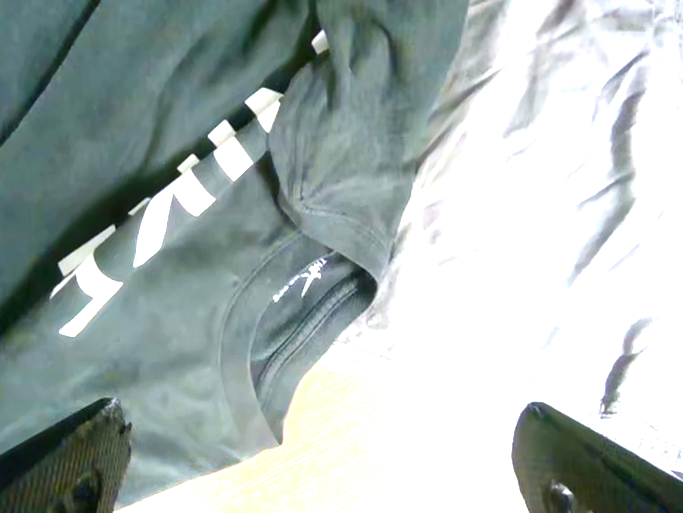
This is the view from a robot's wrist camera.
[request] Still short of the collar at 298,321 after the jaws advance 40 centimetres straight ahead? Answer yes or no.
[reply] no
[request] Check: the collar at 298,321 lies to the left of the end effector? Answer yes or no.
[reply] yes
